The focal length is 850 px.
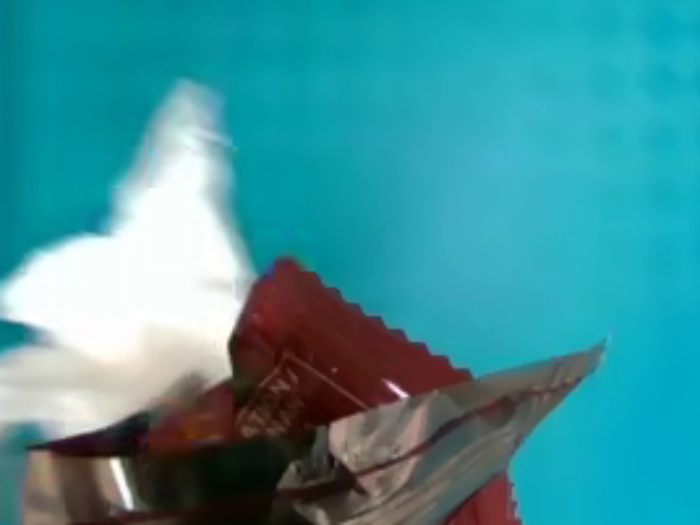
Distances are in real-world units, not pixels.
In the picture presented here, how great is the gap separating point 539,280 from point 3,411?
16.8cm

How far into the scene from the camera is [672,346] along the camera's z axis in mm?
263

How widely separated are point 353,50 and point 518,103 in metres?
0.05

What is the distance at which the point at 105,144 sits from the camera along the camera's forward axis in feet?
0.88

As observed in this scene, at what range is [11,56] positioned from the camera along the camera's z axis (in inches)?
10.54

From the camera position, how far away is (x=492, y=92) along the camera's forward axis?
26.7 centimetres

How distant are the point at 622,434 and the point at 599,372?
0.070 feet

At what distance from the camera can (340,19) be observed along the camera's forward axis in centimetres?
26.9

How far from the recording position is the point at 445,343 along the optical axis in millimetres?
264

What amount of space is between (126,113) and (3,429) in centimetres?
10.3

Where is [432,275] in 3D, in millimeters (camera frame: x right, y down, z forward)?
(26, 4, 266)

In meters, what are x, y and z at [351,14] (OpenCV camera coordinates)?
(0.001, -0.078, 0.269)

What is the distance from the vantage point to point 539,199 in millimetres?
266

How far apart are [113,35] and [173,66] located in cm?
2.1

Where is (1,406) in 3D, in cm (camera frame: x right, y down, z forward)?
(-10.4, 4.3, 25.8)

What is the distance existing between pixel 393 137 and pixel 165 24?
79mm

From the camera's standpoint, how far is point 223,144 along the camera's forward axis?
0.879 feet

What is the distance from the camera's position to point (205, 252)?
0.26 metres
